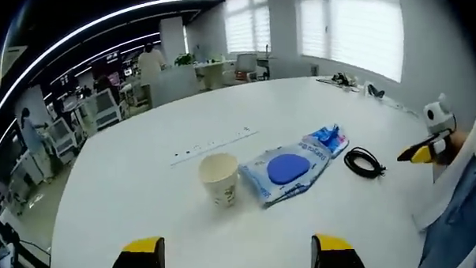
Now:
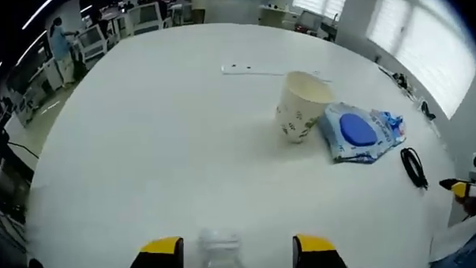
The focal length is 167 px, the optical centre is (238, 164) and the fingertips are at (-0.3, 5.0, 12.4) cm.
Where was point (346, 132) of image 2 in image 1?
[273, 177]
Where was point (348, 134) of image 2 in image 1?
[274, 178]
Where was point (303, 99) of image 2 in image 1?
[213, 182]
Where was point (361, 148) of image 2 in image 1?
[292, 183]
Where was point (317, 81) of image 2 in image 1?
[226, 155]
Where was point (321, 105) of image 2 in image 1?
[231, 176]
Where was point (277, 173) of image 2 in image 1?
[218, 234]
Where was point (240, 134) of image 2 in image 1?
[186, 215]
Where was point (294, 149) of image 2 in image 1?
[230, 210]
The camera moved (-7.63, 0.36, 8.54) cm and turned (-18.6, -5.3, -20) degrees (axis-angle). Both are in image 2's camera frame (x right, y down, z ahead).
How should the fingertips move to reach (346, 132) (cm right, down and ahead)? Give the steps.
Same point in image 1: (273, 177)
Lens distortion: too large to triangulate
Depth by eye ~ 23.2 cm
Right of the camera ~ 18.2 cm
Down from the camera ~ -5.4 cm
From the fingertips = (right, down, depth) - fingertips = (18.2, -5.4, 23.2) - (-0.3, 5.0, 12.4) = (18.5, -10.4, 10.8) cm
If I closed now, would that point be between the fingertips? no
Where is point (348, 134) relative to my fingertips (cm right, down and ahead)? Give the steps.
Same point in image 1: (274, 178)
Lens distortion: too large to triangulate
Depth by eye ~ 23.1 cm
Right of the camera ~ 18.5 cm
Down from the camera ~ -5.1 cm
From the fingertips = (right, down, depth) - fingertips = (18.5, -5.1, 23.1) - (-0.3, 5.0, 12.4) = (18.8, -10.1, 10.7) cm
If I closed now, would that point be between the fingertips? no
